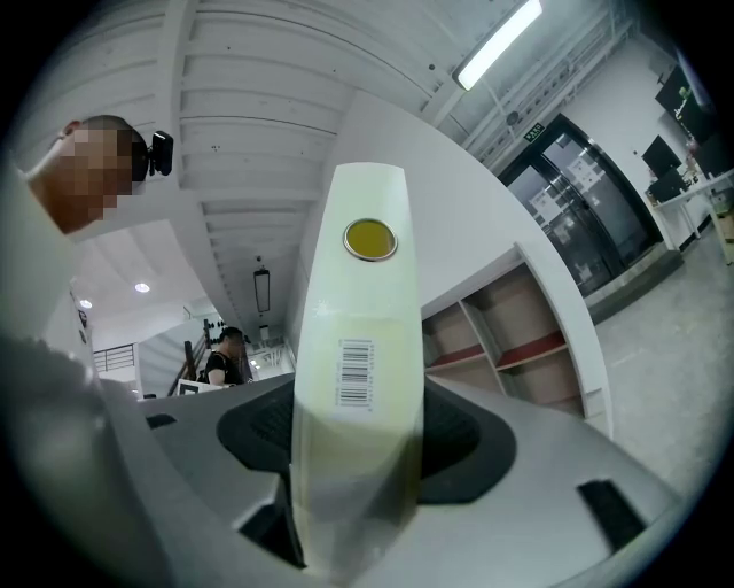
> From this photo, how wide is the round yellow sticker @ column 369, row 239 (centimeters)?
3.1
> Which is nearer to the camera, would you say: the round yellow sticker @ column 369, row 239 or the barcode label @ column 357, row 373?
barcode label
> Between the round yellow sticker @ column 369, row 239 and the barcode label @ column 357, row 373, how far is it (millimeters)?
73
